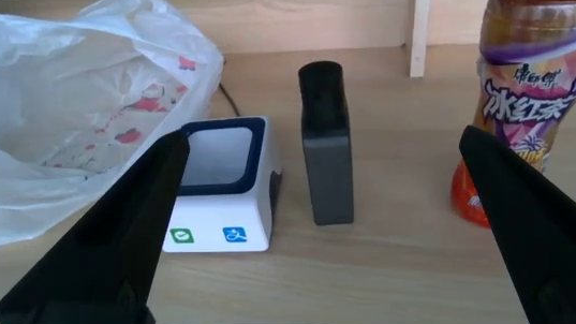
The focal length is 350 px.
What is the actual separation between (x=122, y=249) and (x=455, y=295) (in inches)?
9.74

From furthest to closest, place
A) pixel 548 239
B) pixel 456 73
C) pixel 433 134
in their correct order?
pixel 456 73, pixel 433 134, pixel 548 239

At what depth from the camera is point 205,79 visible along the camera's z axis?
1.354 ft

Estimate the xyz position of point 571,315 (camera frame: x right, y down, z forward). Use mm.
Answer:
(59, 32, 71)

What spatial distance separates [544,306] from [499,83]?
0.534ft

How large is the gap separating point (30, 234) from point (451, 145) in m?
0.430

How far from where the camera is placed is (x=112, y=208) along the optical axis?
3.33 inches

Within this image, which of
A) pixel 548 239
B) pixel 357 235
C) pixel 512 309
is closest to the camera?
pixel 548 239

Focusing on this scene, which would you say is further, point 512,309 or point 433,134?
point 433,134

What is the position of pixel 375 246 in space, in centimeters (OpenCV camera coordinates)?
(7.4, 7.0, 29.3)

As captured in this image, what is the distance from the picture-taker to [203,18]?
2.005 feet

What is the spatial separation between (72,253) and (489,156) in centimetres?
10.7

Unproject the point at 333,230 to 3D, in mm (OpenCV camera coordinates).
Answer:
(40, 60, 313)

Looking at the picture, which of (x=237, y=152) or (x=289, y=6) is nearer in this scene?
(x=237, y=152)

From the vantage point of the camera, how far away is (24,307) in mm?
63

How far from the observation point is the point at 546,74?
0.186 metres

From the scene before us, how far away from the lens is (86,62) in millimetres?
530

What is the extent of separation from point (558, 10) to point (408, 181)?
195 millimetres

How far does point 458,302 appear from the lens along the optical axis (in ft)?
0.815

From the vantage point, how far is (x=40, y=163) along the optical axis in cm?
46.1

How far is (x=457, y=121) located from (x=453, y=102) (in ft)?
0.129

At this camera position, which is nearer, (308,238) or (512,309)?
(512,309)

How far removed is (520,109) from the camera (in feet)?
0.669
